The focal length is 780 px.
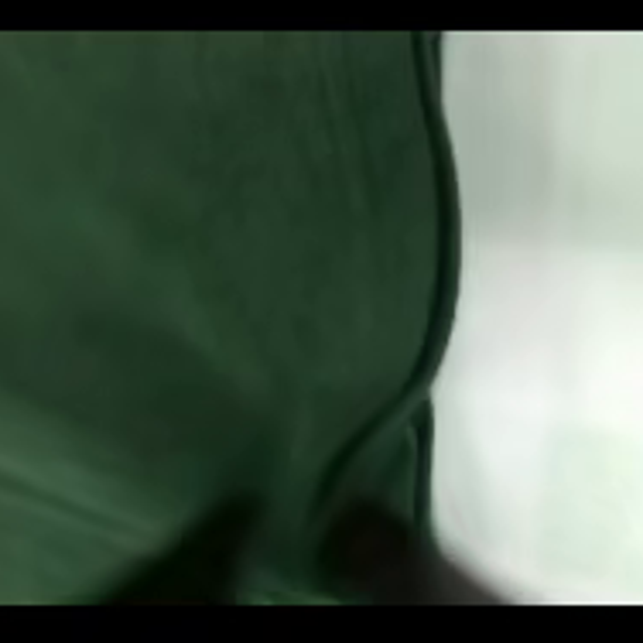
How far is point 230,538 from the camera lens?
159 millimetres

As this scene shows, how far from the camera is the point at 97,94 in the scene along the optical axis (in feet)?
0.64

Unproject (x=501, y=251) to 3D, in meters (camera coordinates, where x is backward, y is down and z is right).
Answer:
(-0.183, -0.016, 0.041)

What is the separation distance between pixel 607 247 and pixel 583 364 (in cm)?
2.8

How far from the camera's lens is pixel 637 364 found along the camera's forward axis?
178 mm

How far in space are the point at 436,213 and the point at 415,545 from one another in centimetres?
7.6

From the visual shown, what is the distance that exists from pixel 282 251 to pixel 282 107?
34mm

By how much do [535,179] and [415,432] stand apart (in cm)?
7.1

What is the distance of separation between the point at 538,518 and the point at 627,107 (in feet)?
0.33

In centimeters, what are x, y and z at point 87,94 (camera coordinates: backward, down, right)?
(-19.7, -5.7, -5.8)

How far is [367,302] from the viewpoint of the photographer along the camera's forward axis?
0.637 feet

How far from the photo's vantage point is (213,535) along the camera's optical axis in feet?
0.52

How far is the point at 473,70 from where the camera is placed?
0.17 m

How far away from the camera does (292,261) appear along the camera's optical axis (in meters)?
0.20

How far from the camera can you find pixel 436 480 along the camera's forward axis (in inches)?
8.36

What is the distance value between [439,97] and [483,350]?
0.198 ft

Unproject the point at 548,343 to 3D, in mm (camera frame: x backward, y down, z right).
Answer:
(-185, 5, 53)

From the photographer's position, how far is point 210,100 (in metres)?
0.19
